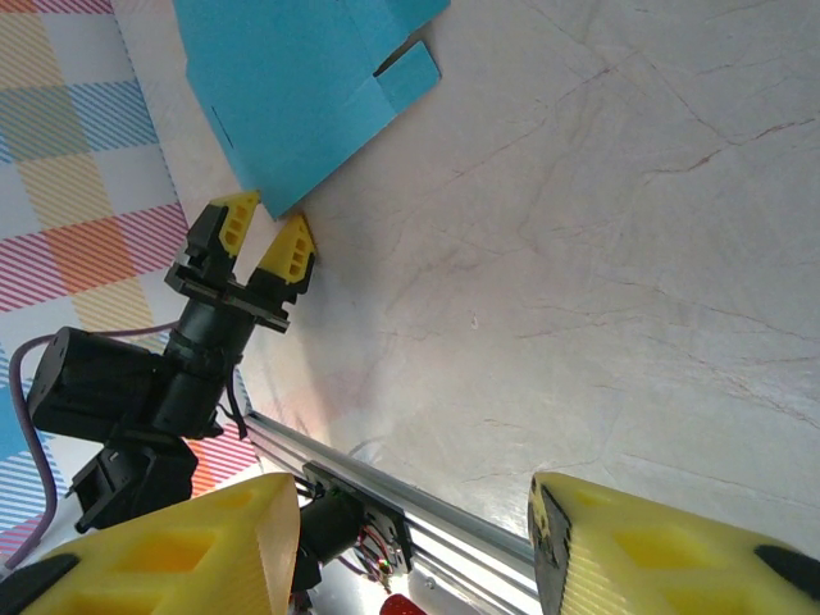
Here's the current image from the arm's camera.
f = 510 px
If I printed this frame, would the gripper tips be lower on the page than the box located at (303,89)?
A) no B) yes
B)
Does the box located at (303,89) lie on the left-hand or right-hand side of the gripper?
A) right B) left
B)
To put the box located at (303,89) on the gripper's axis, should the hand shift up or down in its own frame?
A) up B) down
A)
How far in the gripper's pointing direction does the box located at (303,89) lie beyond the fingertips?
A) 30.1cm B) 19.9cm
A)
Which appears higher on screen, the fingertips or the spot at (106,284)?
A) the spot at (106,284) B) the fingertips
A)
